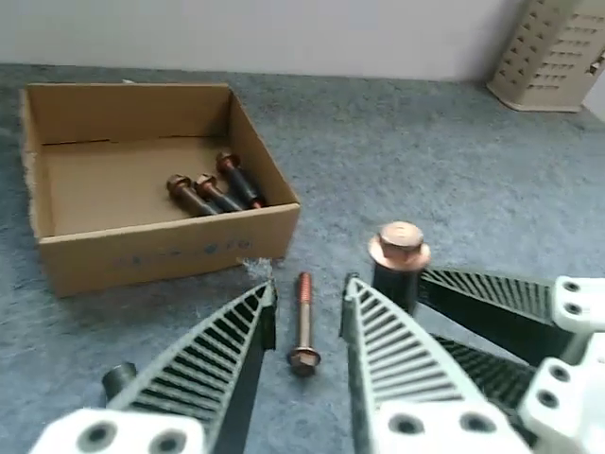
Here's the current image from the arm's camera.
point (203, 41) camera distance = 454mm
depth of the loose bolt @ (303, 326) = 267mm
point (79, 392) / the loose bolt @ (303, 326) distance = 127mm
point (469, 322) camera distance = 164mm
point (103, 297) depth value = 263mm
